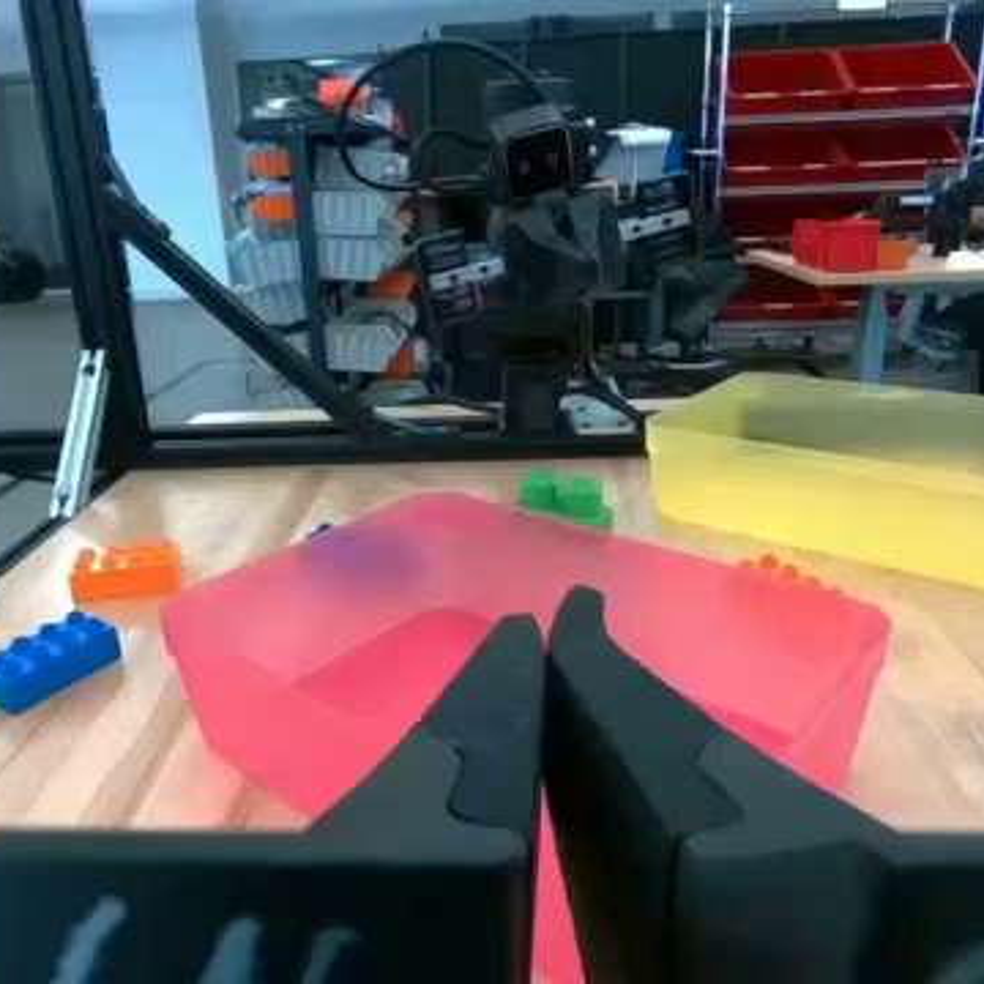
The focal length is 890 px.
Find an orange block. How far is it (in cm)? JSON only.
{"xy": [135, 572], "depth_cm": 54.5}
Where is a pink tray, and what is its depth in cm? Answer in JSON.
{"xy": [323, 640], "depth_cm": 45.4}
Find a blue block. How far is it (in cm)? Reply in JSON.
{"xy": [25, 671], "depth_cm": 43.2}
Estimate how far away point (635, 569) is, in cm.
42.2
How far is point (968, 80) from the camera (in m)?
3.845
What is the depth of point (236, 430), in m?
0.835
